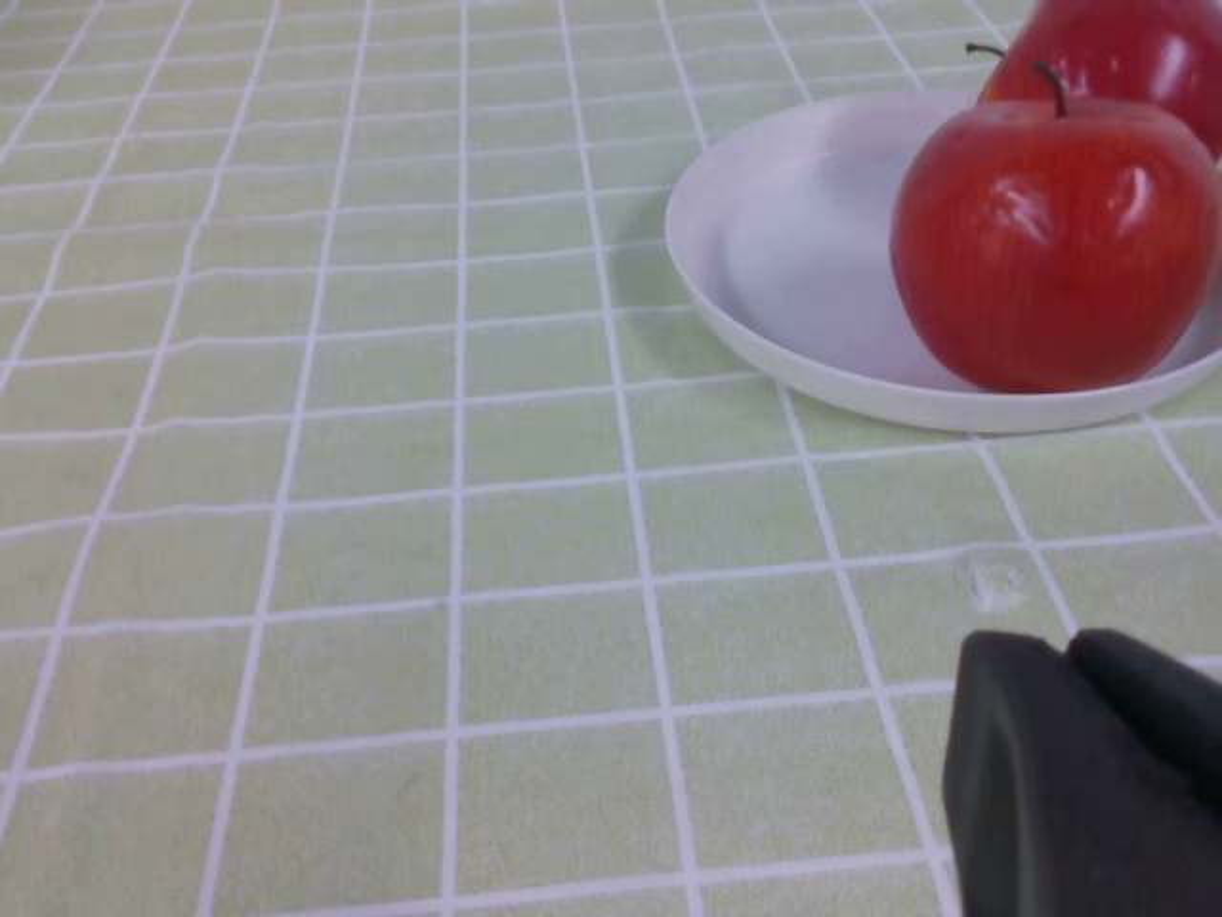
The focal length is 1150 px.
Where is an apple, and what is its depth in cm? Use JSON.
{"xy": [1058, 220], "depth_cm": 28.3}
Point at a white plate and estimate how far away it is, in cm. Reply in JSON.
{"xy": [778, 218], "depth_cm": 40.9}
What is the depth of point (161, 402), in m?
0.355
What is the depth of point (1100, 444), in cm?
31.6
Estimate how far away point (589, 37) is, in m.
0.547
